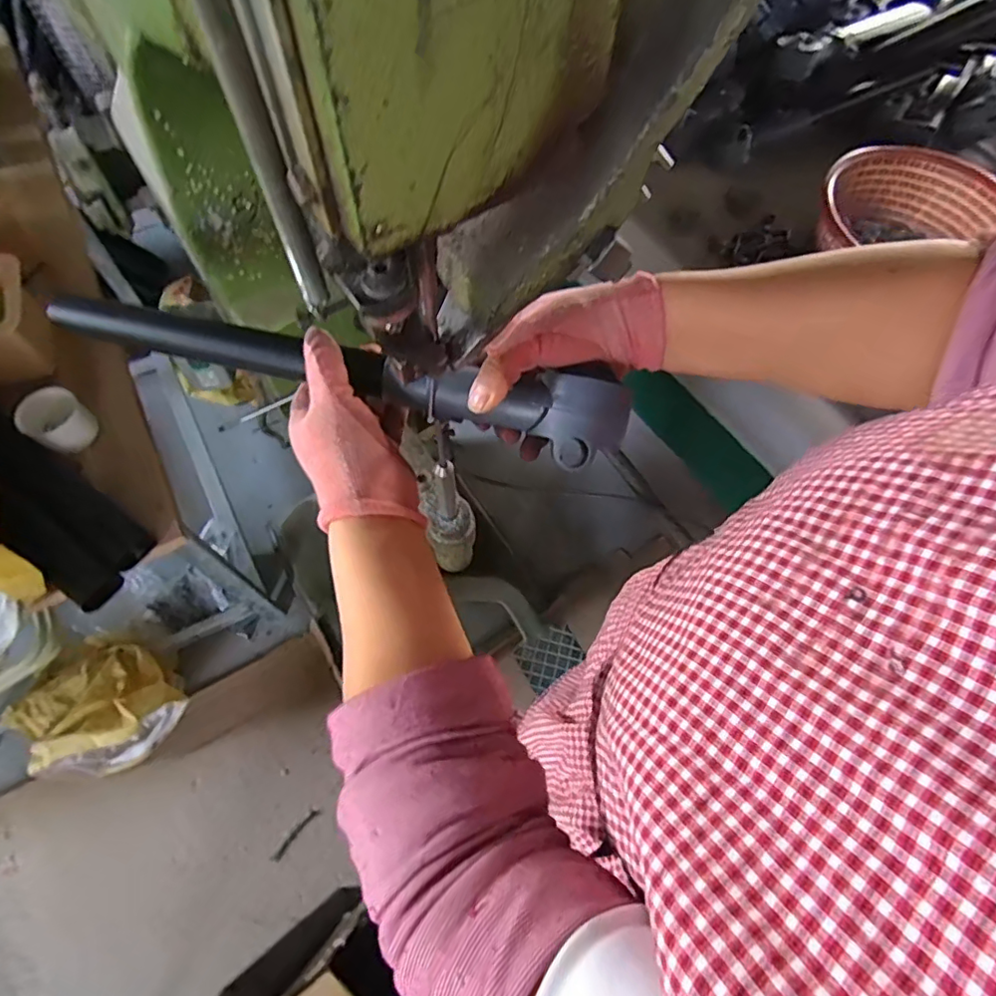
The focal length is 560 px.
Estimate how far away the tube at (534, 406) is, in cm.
37.4
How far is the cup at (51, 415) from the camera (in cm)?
67.0
